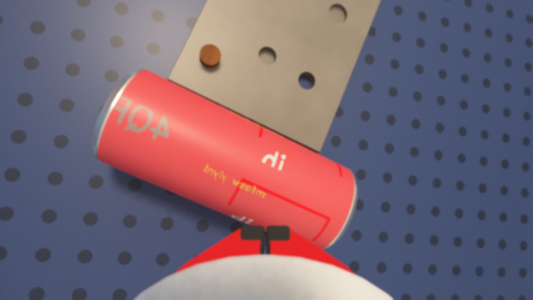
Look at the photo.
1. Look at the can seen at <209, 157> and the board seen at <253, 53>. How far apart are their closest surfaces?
~1 cm
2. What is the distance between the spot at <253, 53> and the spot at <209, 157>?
~9 cm
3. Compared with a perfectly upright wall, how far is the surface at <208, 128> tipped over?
~70 degrees
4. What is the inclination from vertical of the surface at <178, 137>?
~88 degrees
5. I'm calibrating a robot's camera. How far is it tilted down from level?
~76 degrees
